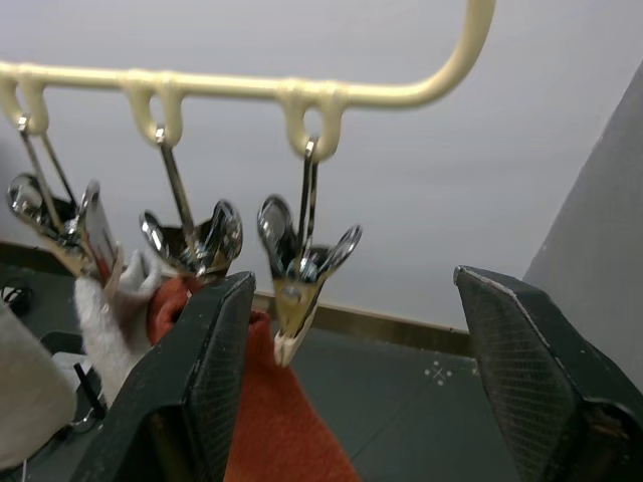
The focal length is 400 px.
Question: Quick one: point (496,276) or point (518,335), which is farther out from the camera?
Answer: point (496,276)

Question: Say which is more distant from the camera: point (469,291) or point (525,310).
Answer: point (469,291)

Question: Which of point (213,290) and point (634,80) is at the greater distance from the camera?
Answer: point (634,80)

Question: Checking: how far is point (529,360) from my camera right now in mm?
Answer: 71

Question: Now find how far point (496,276) is from point (213,290). (in mm)
Answer: 67

Question: Any idea how far point (634,80) is from point (529,360) in mm?
Answer: 793

